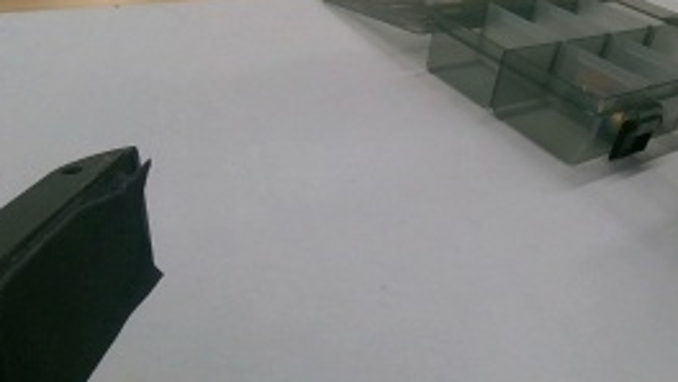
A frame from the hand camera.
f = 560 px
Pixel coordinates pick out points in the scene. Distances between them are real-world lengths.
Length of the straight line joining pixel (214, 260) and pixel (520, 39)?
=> about 24.2 cm
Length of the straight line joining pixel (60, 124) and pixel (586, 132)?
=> about 26.2 cm
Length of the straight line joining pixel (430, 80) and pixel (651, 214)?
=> about 15.1 cm
